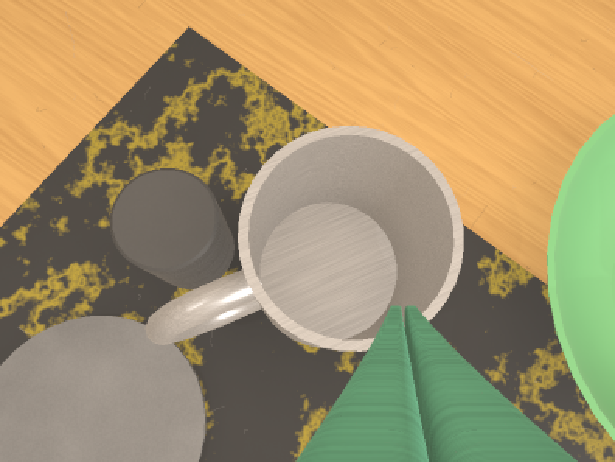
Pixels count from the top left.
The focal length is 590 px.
Q1. Left or right: which way must the jaws travel to line up with the coaster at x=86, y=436?
A1. left

Q2. up/down in my cam frame to face the coaster
A2. Move down in the image.

Q3. Let me know the depth of the mug.
A3. Depth: 0.261 meters.

Q4. Say whether I should move up or down, in my camera's view, to point at the spot at x=511, y=344.
A4. Down in the wrist-cam view.

Q5. Is the gripper's aim off the mug by no more than 0.05 meters?
A5. yes

Q6. Which is closer to the hand's fingertips, the cylinder or the spot at x=364, y=341?
A6. The spot at x=364, y=341, it's closer.

Q7. Should the hand be moved left or right to match up with the spot at x=511, y=344?
A7. Right, that's it.

